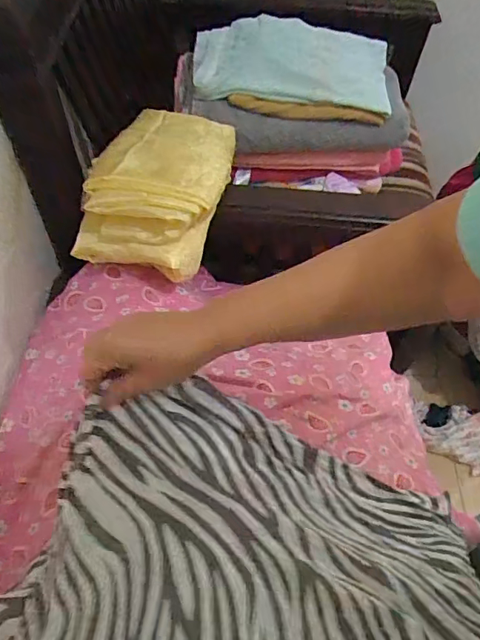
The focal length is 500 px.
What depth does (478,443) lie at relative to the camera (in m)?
1.050

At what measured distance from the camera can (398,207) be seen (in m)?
0.677

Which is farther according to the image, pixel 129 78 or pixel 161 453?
pixel 129 78

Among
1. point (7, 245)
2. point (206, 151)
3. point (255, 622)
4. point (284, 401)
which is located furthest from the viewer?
point (206, 151)

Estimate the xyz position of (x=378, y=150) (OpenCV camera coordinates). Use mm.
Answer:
(219, -268, 789)

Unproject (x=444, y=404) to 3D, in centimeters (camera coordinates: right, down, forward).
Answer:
(46.8, 19.4, 113.9)

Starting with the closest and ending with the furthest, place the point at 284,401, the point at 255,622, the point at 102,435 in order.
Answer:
the point at 255,622, the point at 102,435, the point at 284,401

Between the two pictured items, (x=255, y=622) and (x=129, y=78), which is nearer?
(x=255, y=622)

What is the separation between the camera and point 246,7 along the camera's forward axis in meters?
1.013

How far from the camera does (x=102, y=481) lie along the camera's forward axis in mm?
397

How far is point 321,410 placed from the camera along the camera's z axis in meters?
0.535

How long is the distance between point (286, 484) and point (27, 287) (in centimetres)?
44.5

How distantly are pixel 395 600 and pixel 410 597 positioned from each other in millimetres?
15

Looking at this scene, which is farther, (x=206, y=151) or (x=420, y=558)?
(x=206, y=151)

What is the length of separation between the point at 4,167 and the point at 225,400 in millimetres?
387

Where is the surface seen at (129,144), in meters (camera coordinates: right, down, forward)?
(-0.140, -0.222, 0.629)

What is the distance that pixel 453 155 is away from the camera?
128.5 cm

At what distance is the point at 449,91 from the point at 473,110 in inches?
3.63

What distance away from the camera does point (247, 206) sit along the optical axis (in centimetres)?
64.6

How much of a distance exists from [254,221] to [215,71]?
0.243 metres

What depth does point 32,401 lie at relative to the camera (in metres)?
0.588

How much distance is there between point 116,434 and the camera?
41.2 centimetres

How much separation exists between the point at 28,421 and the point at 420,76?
3.257ft
